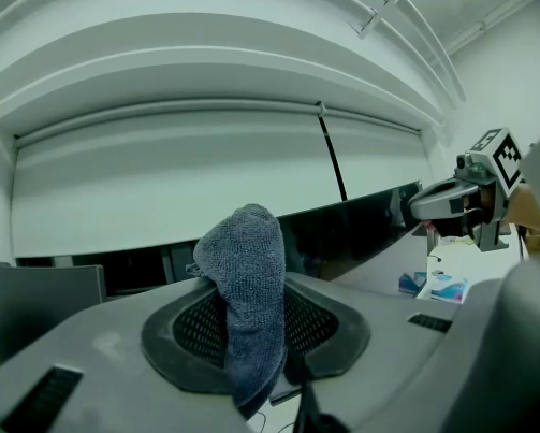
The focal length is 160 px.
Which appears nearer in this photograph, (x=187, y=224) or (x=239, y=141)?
(x=187, y=224)

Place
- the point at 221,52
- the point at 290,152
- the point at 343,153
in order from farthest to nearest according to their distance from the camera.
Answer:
the point at 343,153 → the point at 290,152 → the point at 221,52

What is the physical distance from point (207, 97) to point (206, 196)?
45.2 cm

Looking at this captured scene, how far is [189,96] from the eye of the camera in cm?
52.4

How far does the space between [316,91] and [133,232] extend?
105.5 centimetres

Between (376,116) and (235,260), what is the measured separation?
5.037ft

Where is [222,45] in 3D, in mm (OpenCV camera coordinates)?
(-178, -720, 445)

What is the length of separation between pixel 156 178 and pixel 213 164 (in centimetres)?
23.0

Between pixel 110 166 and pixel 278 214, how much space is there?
722 millimetres

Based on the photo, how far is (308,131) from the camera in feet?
2.62

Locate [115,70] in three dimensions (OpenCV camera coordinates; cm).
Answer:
(-51.3, -48.5, 26.3)

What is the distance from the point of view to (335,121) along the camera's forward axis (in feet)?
2.91

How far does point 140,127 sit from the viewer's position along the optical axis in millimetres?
473

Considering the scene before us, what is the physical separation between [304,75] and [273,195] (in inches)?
22.28

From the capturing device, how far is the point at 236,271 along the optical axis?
0.08 meters

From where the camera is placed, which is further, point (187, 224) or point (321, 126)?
point (321, 126)

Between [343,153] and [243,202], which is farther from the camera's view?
[343,153]

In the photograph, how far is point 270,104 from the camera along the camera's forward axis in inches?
26.78

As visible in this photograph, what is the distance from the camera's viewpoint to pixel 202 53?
385 mm

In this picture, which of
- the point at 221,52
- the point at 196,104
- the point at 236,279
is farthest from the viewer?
the point at 196,104

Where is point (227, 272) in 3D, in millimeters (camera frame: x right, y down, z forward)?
(-21, 29, 80)

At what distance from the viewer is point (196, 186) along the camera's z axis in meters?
0.57

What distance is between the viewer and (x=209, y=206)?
0.58 m
